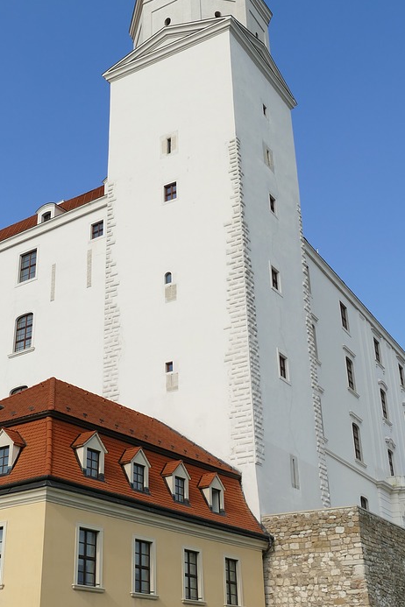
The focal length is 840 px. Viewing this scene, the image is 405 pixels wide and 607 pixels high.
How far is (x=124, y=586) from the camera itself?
22092 mm

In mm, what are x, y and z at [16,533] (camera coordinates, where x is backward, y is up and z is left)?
(-20665, -5703, 4617)

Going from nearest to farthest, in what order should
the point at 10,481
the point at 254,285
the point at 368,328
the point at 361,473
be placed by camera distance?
the point at 10,481, the point at 254,285, the point at 361,473, the point at 368,328

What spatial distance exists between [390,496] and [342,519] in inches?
759

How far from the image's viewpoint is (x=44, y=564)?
19856mm

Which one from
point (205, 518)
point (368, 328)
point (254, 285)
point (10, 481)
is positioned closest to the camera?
point (10, 481)

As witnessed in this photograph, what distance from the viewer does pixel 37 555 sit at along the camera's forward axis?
1998 cm

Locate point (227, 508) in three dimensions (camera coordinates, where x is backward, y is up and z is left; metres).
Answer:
(-27.53, -6.68, -0.80)

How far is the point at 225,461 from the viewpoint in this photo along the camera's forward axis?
29920mm

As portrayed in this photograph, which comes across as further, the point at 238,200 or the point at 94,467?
the point at 238,200

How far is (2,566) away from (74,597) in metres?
1.93

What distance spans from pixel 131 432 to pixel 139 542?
3782mm

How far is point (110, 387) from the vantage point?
33971mm

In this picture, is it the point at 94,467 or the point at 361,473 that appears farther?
the point at 361,473

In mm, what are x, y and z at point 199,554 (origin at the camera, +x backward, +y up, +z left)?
(-25255, -7494, 106)

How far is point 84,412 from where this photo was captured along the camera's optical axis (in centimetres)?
2490

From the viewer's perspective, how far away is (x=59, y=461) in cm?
2166

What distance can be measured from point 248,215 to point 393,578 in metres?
14.8

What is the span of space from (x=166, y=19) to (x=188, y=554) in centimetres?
2651

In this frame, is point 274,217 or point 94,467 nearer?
point 94,467

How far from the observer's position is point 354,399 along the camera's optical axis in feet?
142

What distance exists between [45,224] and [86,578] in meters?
22.7

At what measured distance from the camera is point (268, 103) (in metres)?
39.7
